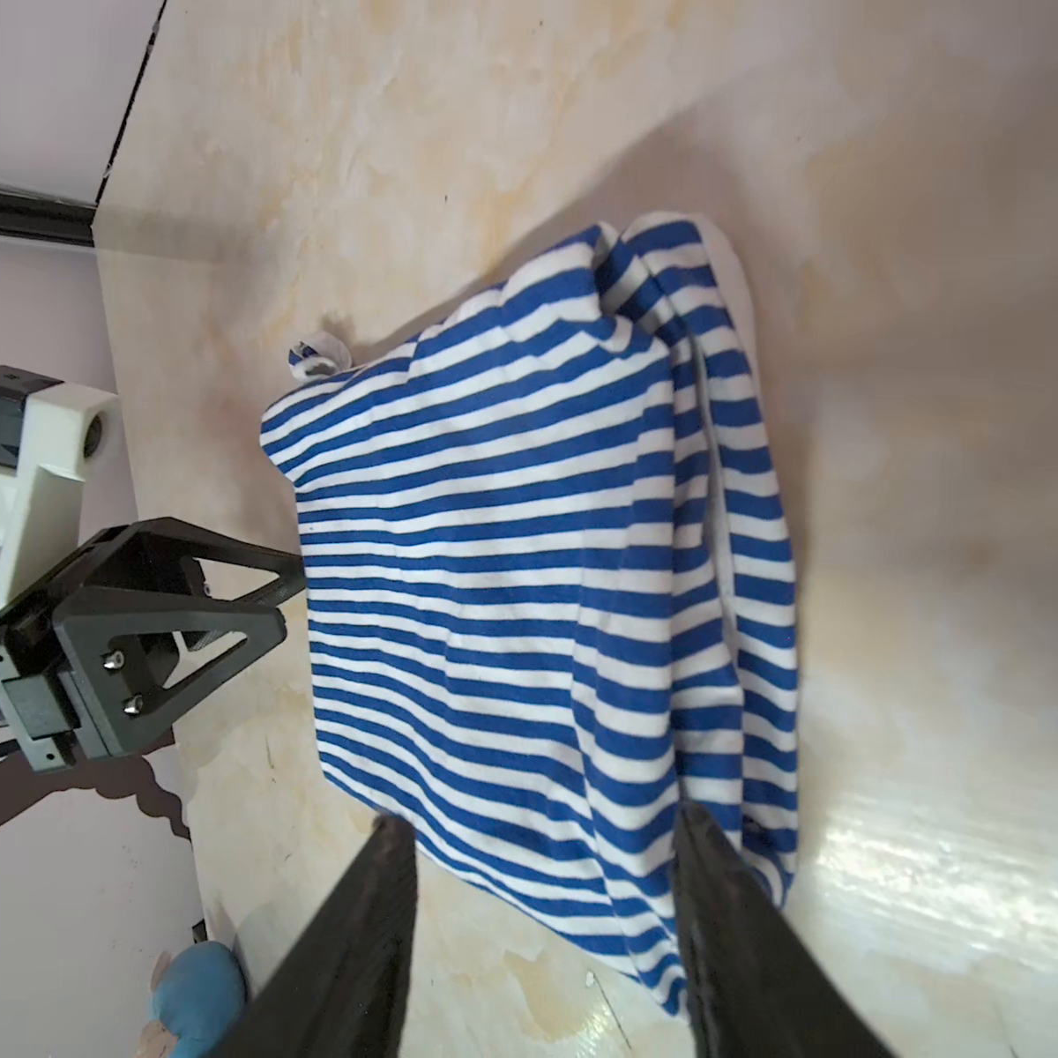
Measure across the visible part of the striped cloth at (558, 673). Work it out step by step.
Real size ≈ 17.0 cm
Edge pixels: (488, 290), (612, 965)
Size in pixels = √((612 - 488)² + (965 - 290)²) = 686 px
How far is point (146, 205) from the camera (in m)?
0.454
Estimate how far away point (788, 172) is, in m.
0.122
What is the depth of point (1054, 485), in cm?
9.8
